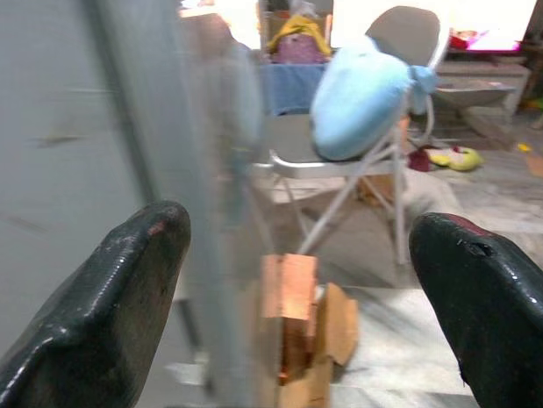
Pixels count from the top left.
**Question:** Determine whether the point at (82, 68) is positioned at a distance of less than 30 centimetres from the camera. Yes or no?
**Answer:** Yes

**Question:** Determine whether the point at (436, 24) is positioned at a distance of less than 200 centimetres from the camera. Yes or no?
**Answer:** Yes

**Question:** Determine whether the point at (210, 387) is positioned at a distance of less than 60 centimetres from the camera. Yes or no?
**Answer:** Yes

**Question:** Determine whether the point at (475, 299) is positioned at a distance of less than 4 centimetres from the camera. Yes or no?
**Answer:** No

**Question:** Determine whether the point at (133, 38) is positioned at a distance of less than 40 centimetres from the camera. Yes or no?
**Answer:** Yes

